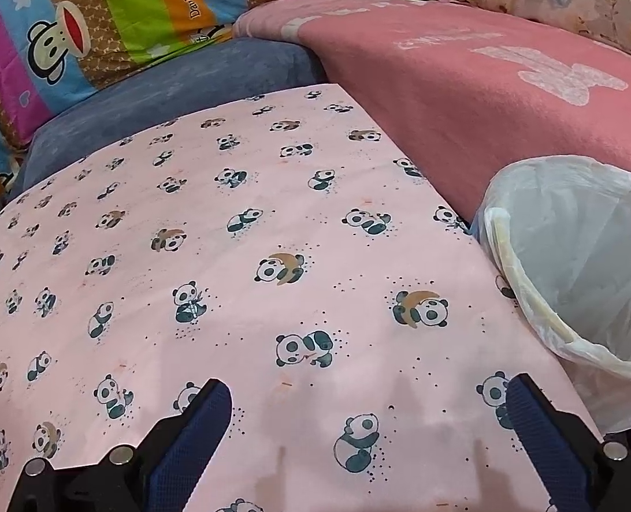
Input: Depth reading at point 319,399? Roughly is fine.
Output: The photo places point 319,399 at a depth of 19 cm.
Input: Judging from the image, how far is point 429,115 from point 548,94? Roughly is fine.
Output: From point 429,115 to point 548,94 it is 20 cm.
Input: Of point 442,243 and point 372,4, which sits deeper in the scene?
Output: In terms of distance to the camera, between point 442,243 and point 372,4 the larger belongs to point 372,4.
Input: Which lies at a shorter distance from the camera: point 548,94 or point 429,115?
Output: Between point 548,94 and point 429,115, the lens is nearest to point 548,94.
